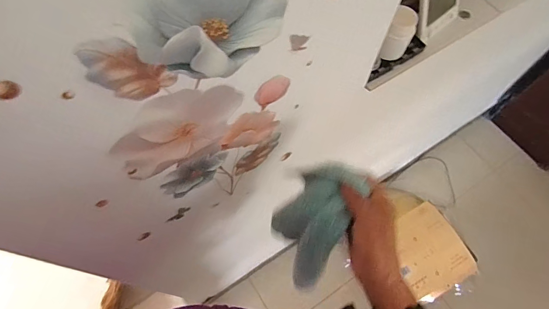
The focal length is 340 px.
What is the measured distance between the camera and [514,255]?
186.3 cm

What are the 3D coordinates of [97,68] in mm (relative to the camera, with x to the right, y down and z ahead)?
(-117, -57, 227)

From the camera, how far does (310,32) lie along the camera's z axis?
0.334 meters

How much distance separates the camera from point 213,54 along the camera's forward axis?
0.279 meters

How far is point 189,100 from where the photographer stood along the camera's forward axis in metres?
0.307

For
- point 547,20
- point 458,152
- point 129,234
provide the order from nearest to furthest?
point 129,234, point 547,20, point 458,152

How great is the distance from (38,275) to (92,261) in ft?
3.098

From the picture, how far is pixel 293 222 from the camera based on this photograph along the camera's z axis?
1.445 ft

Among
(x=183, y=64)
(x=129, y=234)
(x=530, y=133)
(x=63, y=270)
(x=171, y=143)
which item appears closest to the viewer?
(x=183, y=64)

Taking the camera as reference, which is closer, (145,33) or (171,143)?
(145,33)

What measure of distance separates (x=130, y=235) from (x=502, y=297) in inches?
84.26

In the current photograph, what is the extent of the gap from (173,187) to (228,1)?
0.240 metres

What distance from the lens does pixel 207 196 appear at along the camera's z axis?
0.504m

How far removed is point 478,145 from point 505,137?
118mm

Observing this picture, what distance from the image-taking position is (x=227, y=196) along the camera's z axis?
0.552 m

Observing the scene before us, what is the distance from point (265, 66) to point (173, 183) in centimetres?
17.8

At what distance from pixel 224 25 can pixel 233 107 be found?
109mm

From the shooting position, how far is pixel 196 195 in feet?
1.562

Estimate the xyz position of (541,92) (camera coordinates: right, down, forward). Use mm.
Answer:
(1121, -262, 1443)

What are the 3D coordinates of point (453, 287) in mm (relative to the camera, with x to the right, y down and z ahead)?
(627, 466, 1208)

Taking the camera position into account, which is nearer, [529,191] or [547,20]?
[547,20]

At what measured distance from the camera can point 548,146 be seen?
5.004 ft
